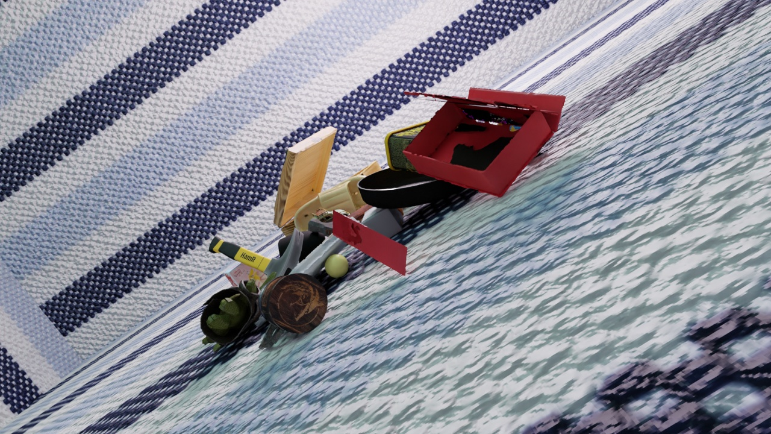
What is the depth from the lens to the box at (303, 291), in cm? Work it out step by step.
Opposite edges: (356, 222), (266, 320)
Actual size across the line of sight ≈ 23.8 cm
Apparent size = √((356 - 266)² + (320 - 222)²) = 133 px
Focal length ≈ 550 px
Distance = focal length × actual size / apparent size = 550 × 23.8 / 133 = 98.4 cm
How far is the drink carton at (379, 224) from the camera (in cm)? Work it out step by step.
Opposite edges: (367, 211), (401, 229)
Actual size across the line of sight ≈ 7.4 cm
Apparent size = √((401 - 367)² + (229 - 211)²) = 38 px
Distance = focal length × actual size / apparent size = 550 × 7.4 / 38 = 107.1 cm
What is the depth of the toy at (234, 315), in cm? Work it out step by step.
Opposite edges: (201, 331), (259, 295)
Actual size across the line of sight ≈ 11.9 cm
Apparent size = √((259 - 201)² + (331 - 295)²) = 68 px
Distance = focal length × actual size / apparent size = 550 × 11.9 / 68 = 96.2 cm
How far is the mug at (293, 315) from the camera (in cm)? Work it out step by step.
Opposite edges: (274, 278), (274, 344)
Actual size across the line of sight ≈ 9.3 cm
Apparent size = 344 - 278 = 66 px
Distance = focal length × actual size / apparent size = 550 × 9.3 / 66 = 77.5 cm
